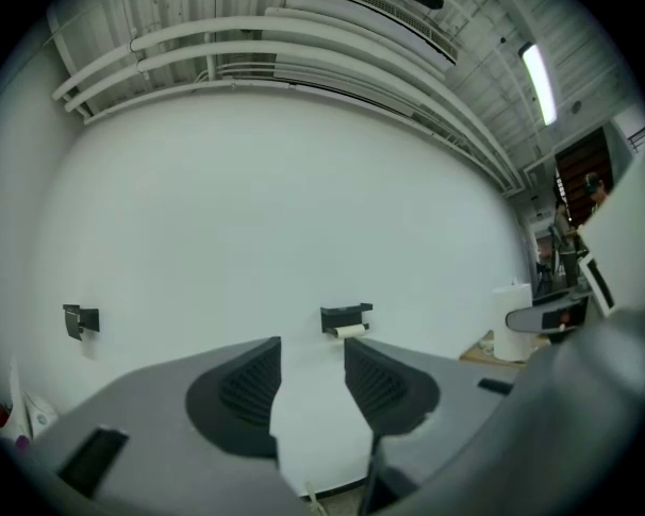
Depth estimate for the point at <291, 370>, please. It's 19.3 in away.
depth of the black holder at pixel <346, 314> Around 23.0 in.
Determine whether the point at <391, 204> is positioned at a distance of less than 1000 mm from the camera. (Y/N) Y
